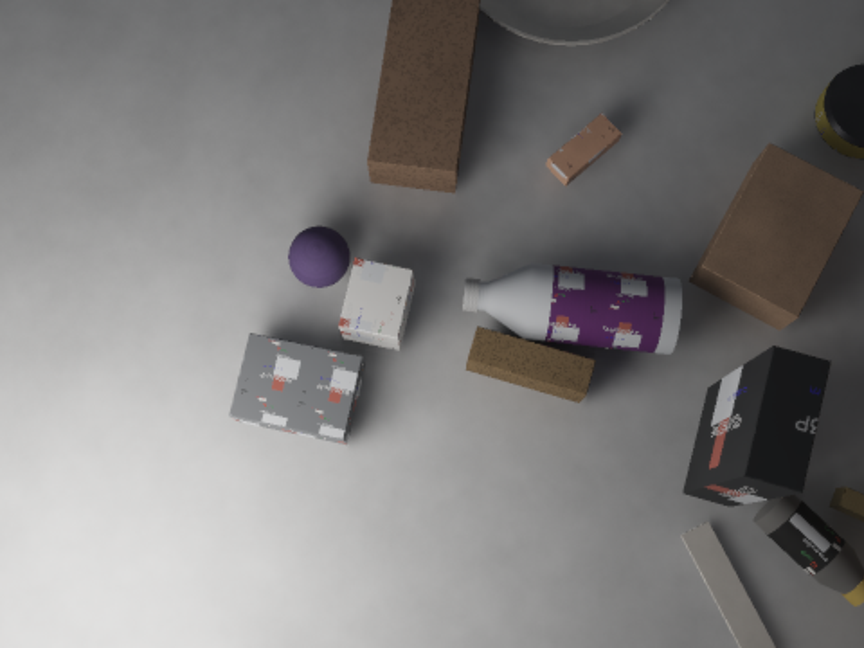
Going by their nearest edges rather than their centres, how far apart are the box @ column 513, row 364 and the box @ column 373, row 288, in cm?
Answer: 6.3
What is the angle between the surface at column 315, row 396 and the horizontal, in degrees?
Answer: 0
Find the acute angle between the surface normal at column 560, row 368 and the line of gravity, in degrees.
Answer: 0
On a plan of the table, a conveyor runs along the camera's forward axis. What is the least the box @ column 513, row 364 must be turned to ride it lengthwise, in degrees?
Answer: 73
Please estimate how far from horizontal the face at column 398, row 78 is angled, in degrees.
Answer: 0
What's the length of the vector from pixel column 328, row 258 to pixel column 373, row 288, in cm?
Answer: 5.1
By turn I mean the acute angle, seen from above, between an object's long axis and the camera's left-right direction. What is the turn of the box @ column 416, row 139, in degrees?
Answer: 82
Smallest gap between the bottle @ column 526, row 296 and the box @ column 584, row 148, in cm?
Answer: 9.0
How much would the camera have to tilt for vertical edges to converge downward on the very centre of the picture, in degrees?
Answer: 12
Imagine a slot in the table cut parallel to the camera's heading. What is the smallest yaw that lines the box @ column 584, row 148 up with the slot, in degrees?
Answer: 50
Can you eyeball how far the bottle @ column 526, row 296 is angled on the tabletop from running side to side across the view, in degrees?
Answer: 6
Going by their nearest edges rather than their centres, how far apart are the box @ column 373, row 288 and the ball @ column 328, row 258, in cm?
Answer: 0.8
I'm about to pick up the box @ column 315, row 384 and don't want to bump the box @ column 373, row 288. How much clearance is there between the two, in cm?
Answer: 1.9
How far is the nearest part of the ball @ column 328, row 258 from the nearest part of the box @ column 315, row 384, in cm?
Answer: 5.6
